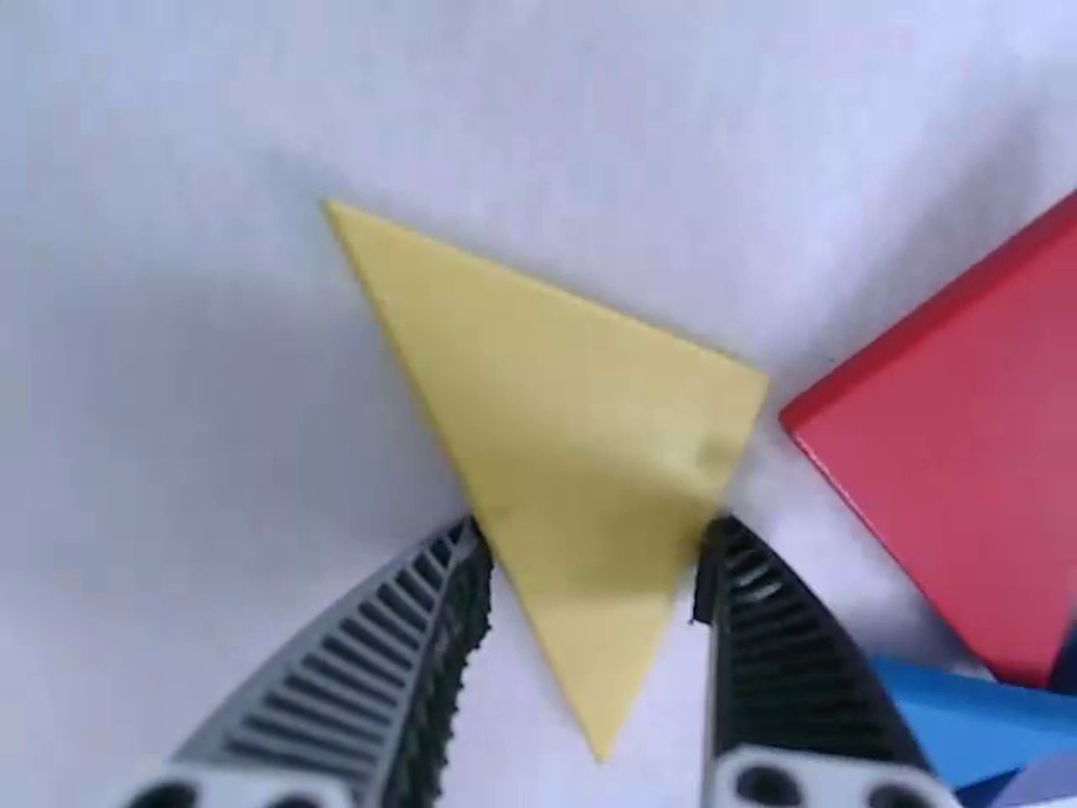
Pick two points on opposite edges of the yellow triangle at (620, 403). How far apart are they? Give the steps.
Actual span ≈ 4.4 cm
Edges: (463, 482), (722, 353)
Span in the image = √((722 - 463)² + (482 - 353)²) = 289 px
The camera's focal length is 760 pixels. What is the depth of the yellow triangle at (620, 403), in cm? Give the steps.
Distance = focal length × actual span / span in the image = 760 × 4.4 / 289 = 11.6 cm
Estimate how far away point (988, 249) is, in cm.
11.4
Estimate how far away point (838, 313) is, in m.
0.115
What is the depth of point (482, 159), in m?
0.107
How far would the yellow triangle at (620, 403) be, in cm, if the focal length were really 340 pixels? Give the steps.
Distance = focal length × actual span / span in the image = 340 × 4.4 / 289 = 5.2 cm
